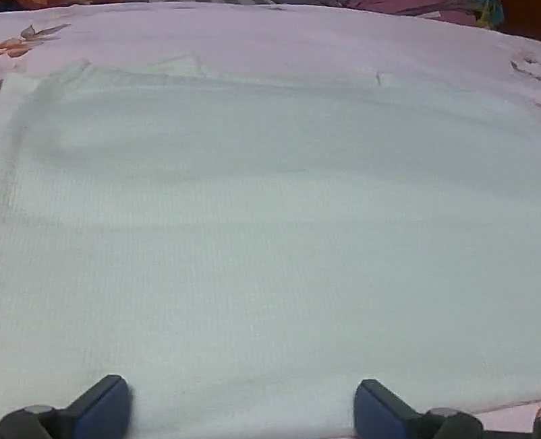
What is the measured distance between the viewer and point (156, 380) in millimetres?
141

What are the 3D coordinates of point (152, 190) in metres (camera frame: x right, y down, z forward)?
(-0.050, -0.013, 0.211)

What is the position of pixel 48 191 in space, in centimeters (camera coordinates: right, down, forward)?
(-9.4, -1.4, 20.0)

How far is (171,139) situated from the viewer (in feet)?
0.813

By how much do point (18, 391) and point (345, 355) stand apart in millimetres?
104

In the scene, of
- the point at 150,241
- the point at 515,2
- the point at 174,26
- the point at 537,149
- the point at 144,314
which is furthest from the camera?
the point at 515,2

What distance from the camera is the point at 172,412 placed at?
0.133 m

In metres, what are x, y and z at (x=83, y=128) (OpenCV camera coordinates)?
(-0.096, -0.049, 0.245)

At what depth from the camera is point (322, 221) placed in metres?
0.211

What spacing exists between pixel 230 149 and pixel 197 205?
5.1 centimetres

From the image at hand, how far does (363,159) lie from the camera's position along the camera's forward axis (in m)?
0.258

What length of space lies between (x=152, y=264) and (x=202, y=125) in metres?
0.110

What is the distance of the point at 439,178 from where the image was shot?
0.845 ft

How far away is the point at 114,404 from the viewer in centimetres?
11.9

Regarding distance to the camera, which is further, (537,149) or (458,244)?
(537,149)

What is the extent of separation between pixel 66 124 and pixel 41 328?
138 millimetres

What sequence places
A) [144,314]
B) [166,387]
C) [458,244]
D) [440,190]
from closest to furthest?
[166,387]
[144,314]
[458,244]
[440,190]

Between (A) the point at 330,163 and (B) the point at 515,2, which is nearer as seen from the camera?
(A) the point at 330,163

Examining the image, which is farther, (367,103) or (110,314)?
(367,103)

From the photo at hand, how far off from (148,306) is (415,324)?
9.4 cm

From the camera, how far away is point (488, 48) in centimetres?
52.6

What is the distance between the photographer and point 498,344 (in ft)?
0.558

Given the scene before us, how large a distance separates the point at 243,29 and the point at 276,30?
30 mm
